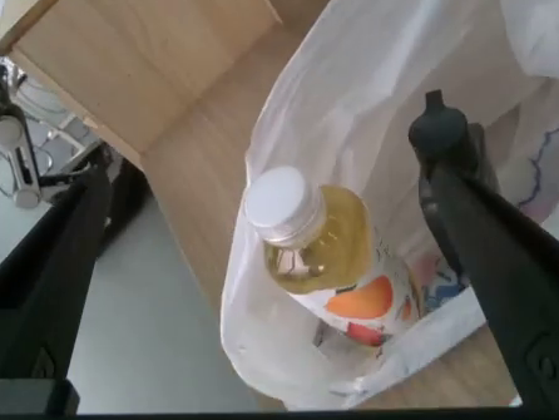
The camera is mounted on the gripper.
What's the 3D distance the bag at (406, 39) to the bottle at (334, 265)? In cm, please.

14.1 cm

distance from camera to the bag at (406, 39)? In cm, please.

24.3 cm

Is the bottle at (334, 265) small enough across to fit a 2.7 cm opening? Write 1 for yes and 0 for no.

0

